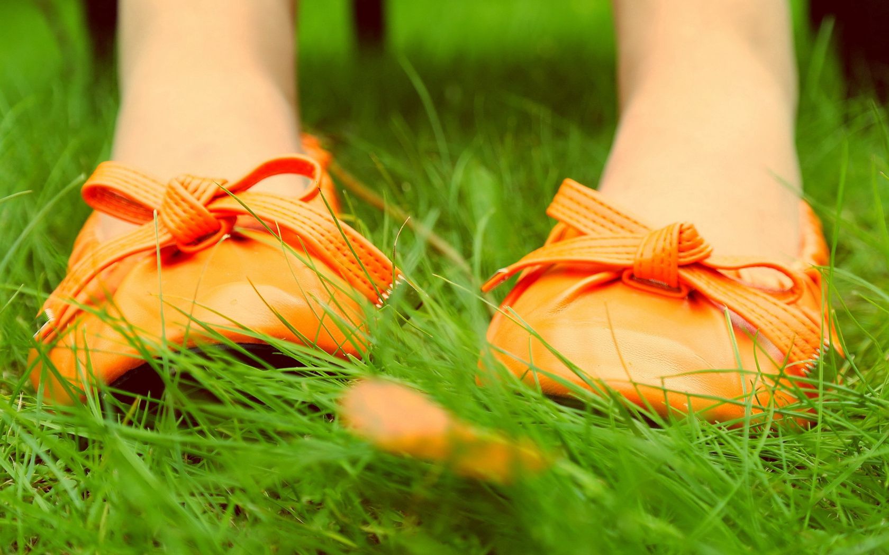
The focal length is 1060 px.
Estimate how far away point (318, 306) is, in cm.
26.0
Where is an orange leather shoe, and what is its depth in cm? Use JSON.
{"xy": [207, 274], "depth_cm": 26.5}
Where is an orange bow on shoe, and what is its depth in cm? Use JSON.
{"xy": [653, 310], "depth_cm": 26.1}
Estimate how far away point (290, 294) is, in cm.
25.8
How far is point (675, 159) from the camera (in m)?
0.30
